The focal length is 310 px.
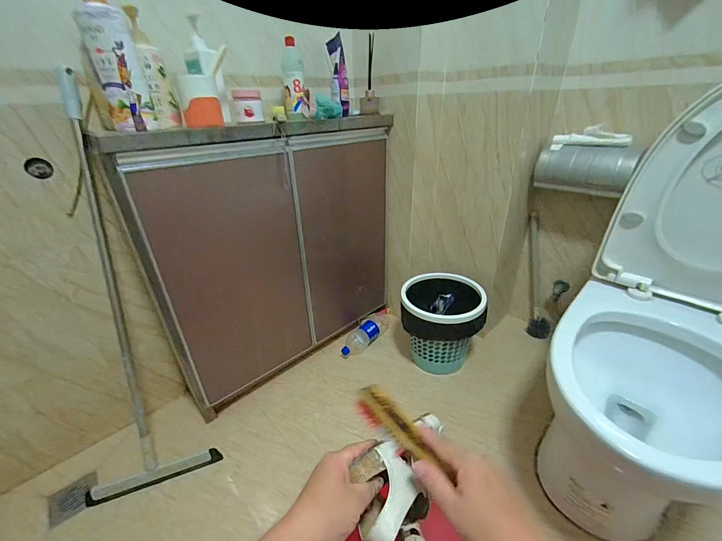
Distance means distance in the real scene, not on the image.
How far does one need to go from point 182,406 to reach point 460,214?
1112 mm

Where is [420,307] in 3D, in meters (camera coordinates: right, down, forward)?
(0.219, 0.134, 1.135)

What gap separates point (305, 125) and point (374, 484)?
2.594 feet

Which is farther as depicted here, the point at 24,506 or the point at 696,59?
the point at 24,506

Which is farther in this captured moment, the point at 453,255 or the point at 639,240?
the point at 453,255

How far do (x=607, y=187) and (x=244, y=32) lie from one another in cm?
104.1

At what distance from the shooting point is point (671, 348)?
66.9 cm

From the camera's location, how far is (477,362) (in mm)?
1106

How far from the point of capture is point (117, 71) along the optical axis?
56.7 centimetres

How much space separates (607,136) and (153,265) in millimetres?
1188

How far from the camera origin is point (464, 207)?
3.485 feet

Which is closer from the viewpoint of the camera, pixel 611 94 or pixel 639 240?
pixel 639 240

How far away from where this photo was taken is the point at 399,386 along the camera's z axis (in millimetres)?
1034

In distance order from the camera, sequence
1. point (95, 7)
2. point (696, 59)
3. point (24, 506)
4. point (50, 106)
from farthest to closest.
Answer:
point (24, 506) → point (696, 59) → point (50, 106) → point (95, 7)

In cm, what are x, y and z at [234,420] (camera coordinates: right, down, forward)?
(-38.7, 45.9, 95.1)

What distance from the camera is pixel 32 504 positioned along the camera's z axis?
0.761 m

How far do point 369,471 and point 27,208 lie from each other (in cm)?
86.2

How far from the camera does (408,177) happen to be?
1041 millimetres

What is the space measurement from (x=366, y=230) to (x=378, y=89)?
45.4 centimetres

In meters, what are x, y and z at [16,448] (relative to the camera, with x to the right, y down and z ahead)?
(-0.874, 0.452, 0.787)

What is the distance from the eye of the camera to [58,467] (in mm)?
828

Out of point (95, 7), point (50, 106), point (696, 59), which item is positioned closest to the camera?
point (95, 7)

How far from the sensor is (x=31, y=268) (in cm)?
70.0
